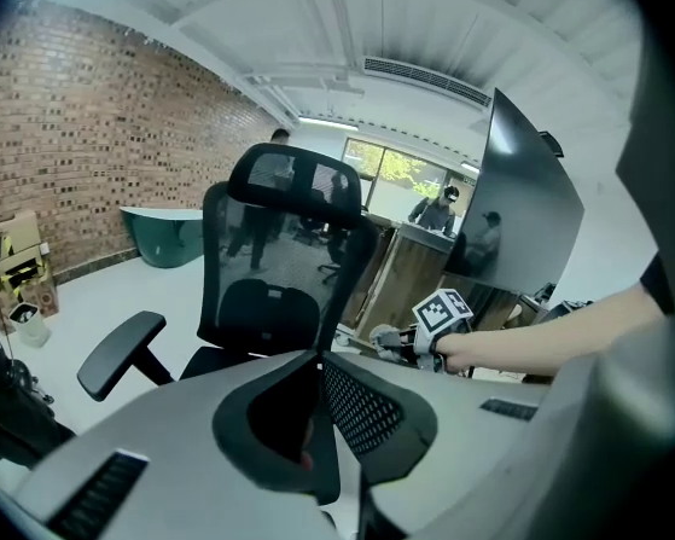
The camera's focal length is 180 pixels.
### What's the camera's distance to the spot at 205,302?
around 473 millimetres

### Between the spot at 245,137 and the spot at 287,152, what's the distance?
around 3016 millimetres

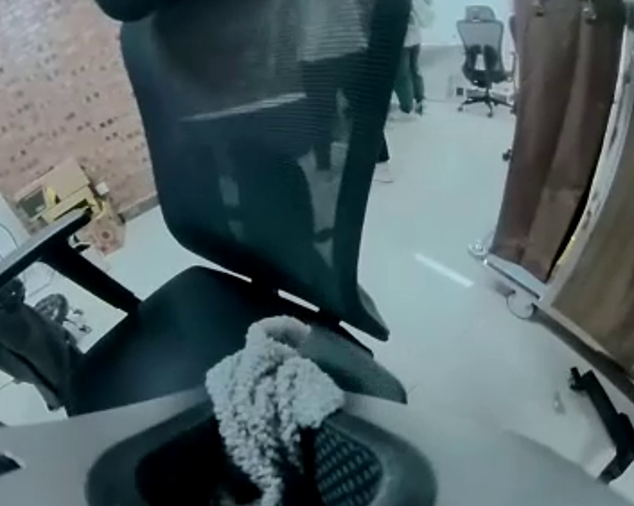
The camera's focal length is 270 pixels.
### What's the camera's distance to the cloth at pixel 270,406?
around 82 millimetres

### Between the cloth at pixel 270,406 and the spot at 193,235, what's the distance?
around 495 millimetres

